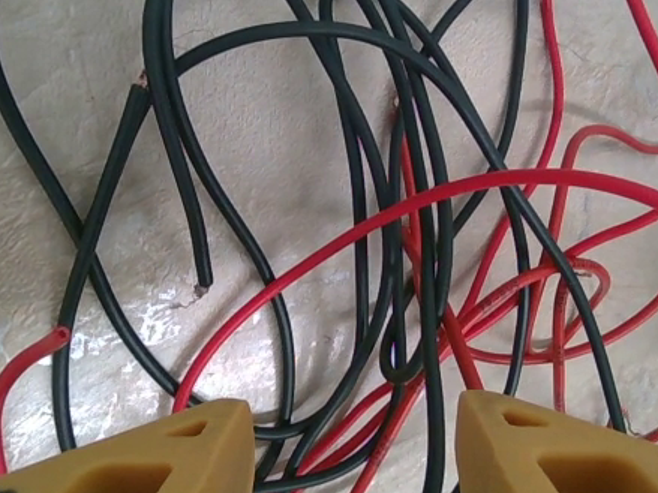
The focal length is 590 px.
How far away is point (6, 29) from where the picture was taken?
0.112 meters

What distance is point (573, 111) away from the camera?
0.191 m

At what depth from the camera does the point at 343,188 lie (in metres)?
0.155

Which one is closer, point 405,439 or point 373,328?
point 373,328

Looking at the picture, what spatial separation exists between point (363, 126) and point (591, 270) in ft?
0.383

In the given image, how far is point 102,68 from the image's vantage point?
0.121 metres

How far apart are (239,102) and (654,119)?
0.536 feet

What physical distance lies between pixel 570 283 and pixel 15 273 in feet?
0.430

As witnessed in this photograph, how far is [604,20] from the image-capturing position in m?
0.191

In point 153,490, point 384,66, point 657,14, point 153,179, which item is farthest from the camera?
point 657,14

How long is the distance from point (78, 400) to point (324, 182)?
77 mm

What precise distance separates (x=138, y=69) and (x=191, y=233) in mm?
37

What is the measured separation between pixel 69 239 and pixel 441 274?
3.35 inches

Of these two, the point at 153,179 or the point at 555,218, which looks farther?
the point at 555,218

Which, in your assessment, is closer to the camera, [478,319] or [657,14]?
[478,319]

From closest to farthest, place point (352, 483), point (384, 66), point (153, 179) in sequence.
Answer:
point (153, 179) → point (384, 66) → point (352, 483)

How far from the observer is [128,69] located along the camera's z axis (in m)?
0.123

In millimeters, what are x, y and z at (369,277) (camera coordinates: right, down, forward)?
(11, 9, 164)

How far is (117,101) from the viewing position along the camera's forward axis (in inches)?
4.87

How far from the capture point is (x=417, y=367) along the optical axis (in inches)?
5.78

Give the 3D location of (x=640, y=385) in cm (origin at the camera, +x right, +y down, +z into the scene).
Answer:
(12.9, 5.8, 24.1)

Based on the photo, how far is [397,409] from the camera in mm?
157

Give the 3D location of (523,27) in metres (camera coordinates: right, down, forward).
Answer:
(0.059, -0.066, 0.171)
